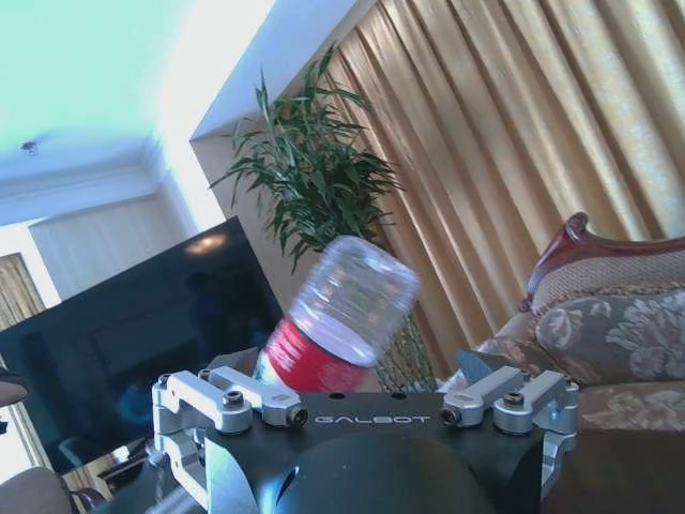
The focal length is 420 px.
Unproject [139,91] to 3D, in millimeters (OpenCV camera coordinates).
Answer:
(-1261, -1071, 2641)

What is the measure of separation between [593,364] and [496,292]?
1.15m

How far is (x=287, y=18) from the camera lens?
1.98 meters

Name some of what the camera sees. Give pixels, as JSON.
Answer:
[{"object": "bottle", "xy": [345, 311]}]

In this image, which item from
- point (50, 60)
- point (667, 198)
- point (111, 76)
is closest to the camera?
point (667, 198)

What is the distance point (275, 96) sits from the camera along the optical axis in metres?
2.77

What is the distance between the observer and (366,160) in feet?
6.83

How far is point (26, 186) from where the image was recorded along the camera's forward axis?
314.6 cm

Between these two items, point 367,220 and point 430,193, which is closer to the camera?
point 367,220

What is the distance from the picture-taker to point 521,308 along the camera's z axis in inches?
68.29

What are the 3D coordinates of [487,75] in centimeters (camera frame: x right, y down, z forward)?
(74.3, -91.8, 207.1)

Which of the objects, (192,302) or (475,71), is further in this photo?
(192,302)

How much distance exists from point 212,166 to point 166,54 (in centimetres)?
70.8

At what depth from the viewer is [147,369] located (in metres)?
2.44

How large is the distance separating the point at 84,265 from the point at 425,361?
8.733 feet

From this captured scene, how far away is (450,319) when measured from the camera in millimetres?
2693

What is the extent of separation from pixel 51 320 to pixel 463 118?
2.64m

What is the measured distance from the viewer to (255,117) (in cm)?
292.0
